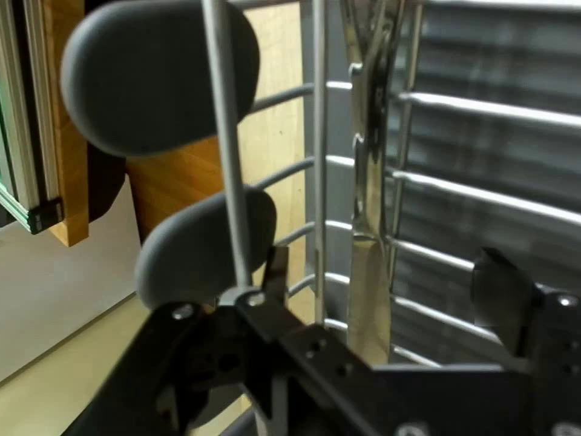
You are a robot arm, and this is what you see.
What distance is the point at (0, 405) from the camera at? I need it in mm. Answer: 1959 mm
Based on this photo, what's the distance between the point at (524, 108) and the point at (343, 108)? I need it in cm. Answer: 7.6 cm
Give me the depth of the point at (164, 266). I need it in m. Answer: 0.137 m
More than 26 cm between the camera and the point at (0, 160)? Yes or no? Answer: yes
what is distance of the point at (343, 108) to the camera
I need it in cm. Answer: 20.3 cm
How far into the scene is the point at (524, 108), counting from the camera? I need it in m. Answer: 0.155 m
